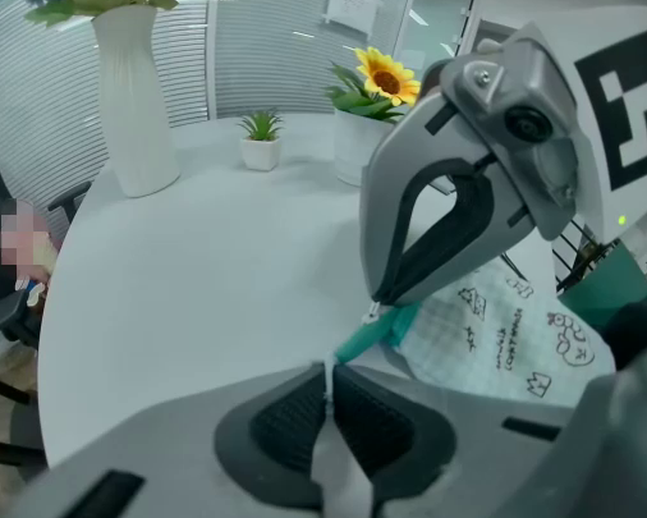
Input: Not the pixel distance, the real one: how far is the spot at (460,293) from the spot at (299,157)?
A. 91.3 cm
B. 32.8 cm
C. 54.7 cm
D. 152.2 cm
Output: B
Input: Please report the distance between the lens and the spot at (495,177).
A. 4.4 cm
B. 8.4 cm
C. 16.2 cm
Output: B
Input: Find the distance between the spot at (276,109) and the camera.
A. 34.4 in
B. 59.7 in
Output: A
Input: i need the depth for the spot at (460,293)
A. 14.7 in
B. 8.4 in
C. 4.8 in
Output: C
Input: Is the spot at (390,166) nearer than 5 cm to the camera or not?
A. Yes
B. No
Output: B
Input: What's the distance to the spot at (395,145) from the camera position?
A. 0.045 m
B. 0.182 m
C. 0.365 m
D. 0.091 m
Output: D
